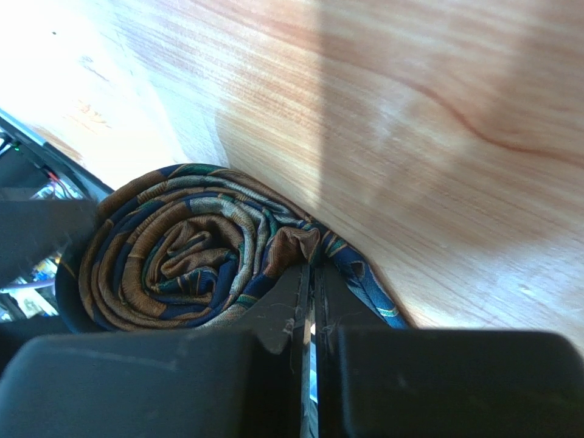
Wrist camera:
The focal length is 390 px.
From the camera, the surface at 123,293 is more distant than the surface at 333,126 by 46 mm.
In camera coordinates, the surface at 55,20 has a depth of 150 mm.
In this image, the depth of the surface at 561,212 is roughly 63 mm.
